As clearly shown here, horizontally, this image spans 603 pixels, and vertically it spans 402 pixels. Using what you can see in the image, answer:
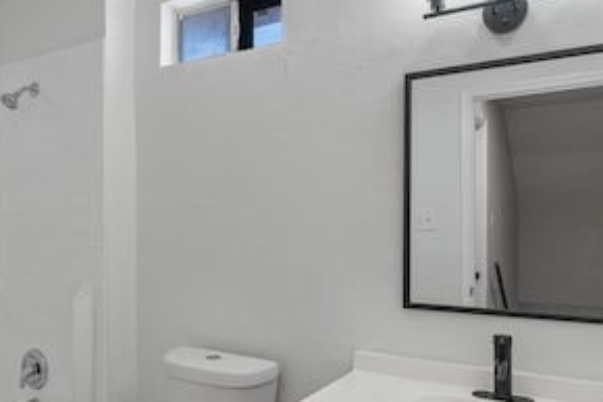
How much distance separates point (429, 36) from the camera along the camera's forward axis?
185cm

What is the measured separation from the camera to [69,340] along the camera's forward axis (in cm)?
233

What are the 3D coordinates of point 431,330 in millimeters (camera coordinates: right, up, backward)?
(400, -409, -1784)

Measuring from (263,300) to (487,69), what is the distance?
3.52 ft

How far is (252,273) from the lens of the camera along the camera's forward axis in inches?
82.4

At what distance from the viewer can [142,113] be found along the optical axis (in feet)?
7.88

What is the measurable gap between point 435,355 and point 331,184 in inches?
25.8

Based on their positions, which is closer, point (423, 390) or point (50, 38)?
point (423, 390)

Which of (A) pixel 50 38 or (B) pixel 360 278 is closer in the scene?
(B) pixel 360 278

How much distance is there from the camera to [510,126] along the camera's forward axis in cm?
174

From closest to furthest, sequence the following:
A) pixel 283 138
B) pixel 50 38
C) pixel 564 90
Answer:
pixel 564 90 → pixel 283 138 → pixel 50 38

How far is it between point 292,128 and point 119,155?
80cm

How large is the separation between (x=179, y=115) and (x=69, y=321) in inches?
39.6

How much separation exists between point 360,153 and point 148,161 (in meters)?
0.96

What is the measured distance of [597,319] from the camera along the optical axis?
1581mm

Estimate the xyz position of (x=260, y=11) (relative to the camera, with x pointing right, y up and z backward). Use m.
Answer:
(-0.17, 0.75, -2.30)

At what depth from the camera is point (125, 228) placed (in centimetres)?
236

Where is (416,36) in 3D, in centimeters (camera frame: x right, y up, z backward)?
(36, 52, -187)

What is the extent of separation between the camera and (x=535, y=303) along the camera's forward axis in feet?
5.47

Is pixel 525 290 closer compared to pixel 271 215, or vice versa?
pixel 525 290

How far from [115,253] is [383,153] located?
1.19 meters

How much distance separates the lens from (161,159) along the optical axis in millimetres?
2337

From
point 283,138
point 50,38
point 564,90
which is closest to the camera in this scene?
point 564,90
